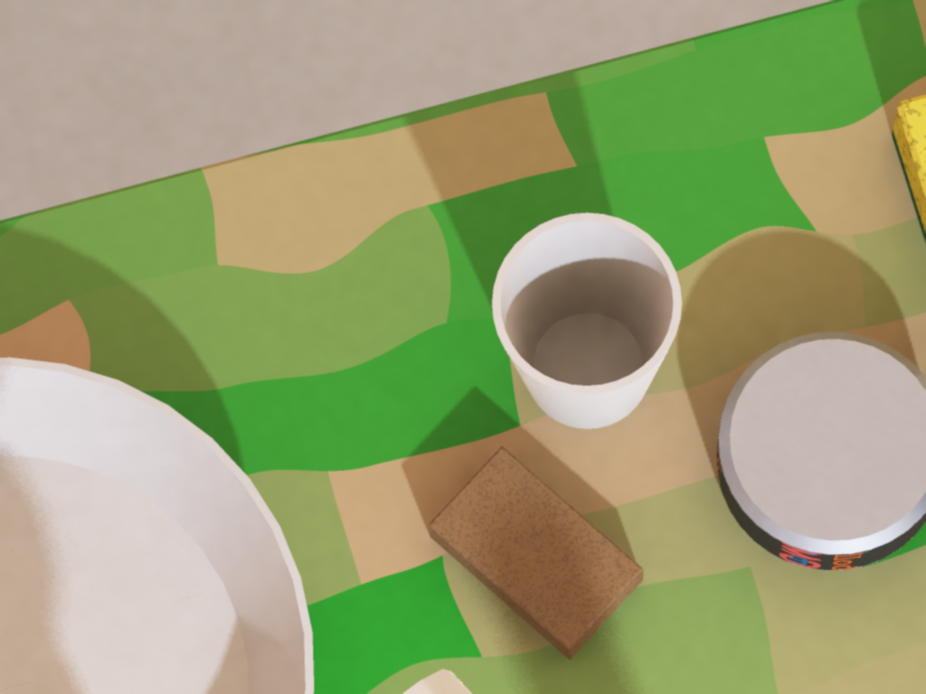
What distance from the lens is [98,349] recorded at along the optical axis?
1.49 metres

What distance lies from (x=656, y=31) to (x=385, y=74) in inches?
6.41

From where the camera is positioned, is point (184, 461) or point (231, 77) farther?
point (231, 77)

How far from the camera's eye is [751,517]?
56.31 inches

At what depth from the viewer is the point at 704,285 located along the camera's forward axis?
1.49m

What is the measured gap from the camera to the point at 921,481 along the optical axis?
1.43 m

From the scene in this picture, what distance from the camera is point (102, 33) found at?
7.641 feet

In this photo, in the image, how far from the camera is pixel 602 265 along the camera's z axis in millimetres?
1441

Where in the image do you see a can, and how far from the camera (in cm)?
[826, 451], 143.2 cm

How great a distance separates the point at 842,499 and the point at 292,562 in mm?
202

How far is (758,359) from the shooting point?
1447 mm

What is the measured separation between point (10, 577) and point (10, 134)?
88.3cm

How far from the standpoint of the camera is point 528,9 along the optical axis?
2.32m

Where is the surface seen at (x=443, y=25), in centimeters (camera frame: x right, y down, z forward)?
(-1.2, -19.2, 232.3)

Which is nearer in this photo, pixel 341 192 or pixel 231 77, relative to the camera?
pixel 341 192

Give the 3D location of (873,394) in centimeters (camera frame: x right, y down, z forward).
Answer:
(15.1, 1.8, 143.8)

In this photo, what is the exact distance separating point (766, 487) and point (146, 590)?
235 mm

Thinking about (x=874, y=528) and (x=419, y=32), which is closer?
(x=874, y=528)
